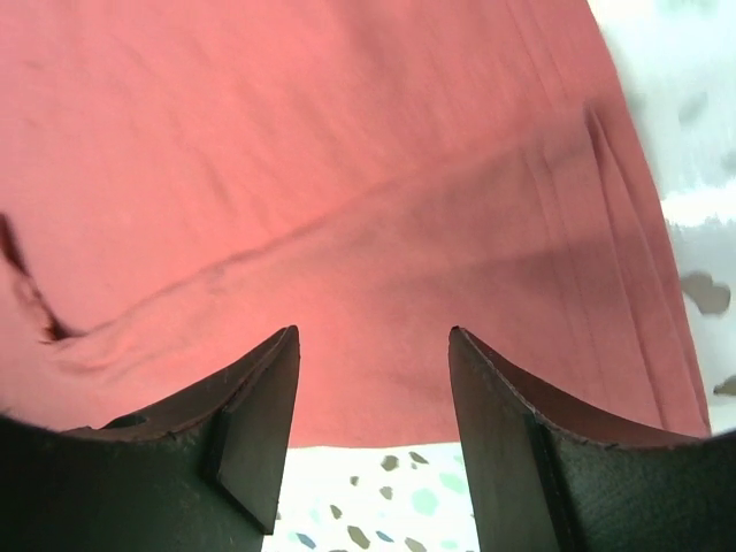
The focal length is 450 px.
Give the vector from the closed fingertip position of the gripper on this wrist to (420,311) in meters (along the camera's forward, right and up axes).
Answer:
(0.050, 0.020, 0.006)

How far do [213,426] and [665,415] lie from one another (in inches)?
6.60

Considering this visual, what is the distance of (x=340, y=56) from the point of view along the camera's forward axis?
173 mm

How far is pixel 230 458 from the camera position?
0.079 m

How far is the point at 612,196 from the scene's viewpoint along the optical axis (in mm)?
149

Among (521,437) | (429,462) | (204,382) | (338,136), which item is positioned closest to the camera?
(521,437)

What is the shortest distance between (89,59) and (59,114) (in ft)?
0.155

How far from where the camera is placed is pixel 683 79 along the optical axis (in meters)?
0.130

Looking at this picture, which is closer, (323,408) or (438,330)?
(438,330)

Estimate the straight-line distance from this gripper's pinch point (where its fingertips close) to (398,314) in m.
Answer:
0.057

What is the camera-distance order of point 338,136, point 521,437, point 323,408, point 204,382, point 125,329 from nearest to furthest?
1. point 521,437
2. point 204,382
3. point 338,136
4. point 323,408
5. point 125,329

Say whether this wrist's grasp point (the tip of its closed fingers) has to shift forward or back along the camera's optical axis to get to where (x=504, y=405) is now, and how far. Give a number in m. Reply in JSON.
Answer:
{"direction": "back", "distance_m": 0.065}

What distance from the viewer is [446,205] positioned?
0.578 ft

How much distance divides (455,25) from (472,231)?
7.2cm

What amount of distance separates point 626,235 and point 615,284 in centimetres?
1.8

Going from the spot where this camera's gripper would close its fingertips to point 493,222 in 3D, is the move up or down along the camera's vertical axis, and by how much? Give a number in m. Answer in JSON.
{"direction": "up", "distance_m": 0.041}

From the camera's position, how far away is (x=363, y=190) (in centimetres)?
19.0

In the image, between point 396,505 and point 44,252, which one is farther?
point 44,252

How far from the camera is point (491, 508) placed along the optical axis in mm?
94

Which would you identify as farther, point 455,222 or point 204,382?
point 455,222

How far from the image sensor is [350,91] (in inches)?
6.94

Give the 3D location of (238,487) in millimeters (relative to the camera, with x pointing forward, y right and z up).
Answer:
(84, -26, -38)

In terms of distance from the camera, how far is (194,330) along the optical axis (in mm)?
277

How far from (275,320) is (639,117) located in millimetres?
185

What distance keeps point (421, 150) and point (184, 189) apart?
0.134 m

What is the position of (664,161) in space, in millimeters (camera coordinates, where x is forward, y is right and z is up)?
(140, 90, 38)

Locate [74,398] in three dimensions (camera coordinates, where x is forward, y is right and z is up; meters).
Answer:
(0.389, -0.264, -0.100)
